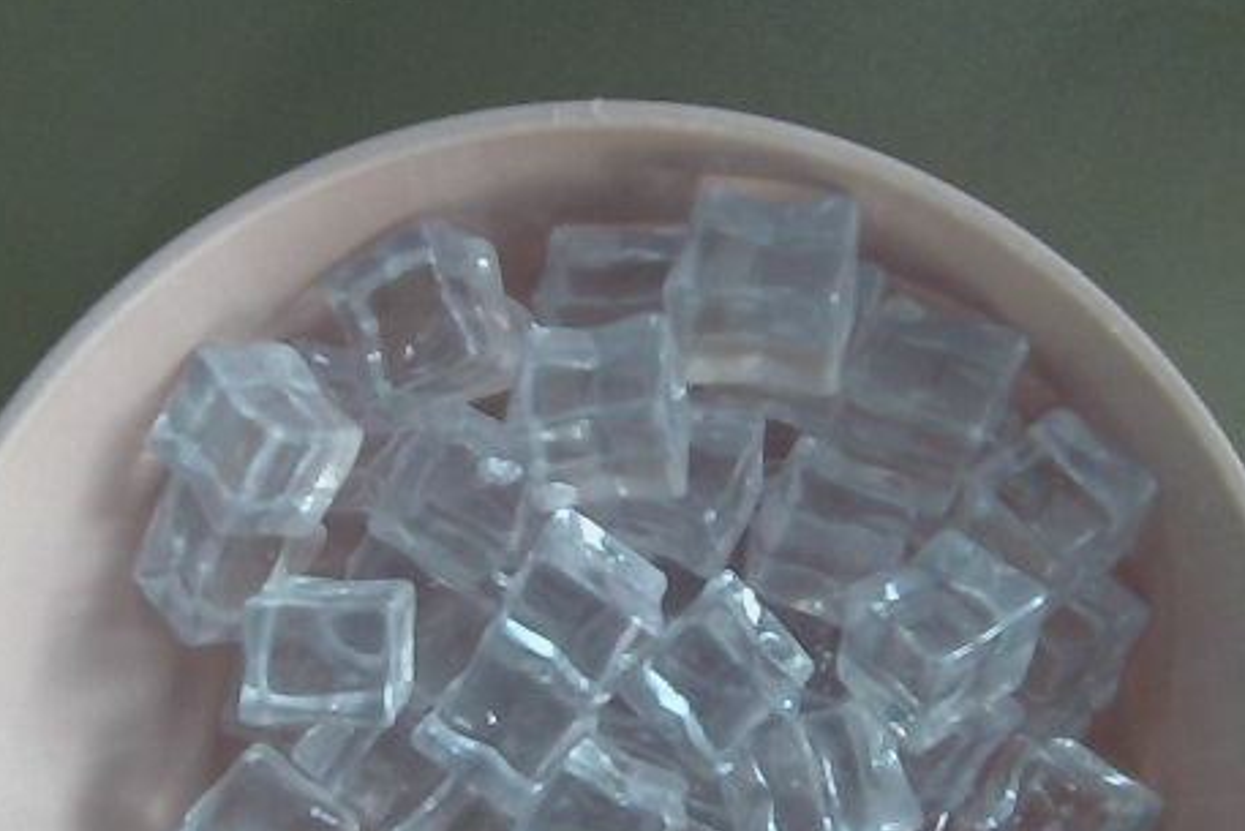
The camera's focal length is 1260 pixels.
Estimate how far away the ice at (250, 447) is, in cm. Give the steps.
Physical size ≈ 3.0 cm
Edges: (209, 522), (300, 357)
Apparent size = sqrt((300 - 209)^2 + (522 - 357)^2) = 188 px
Depth = focal length * physical size / apparent size = 1260 * 3.0 / 188 = 20.1 cm
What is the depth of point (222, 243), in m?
0.170
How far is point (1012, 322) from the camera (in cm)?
18.5
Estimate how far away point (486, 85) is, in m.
0.262
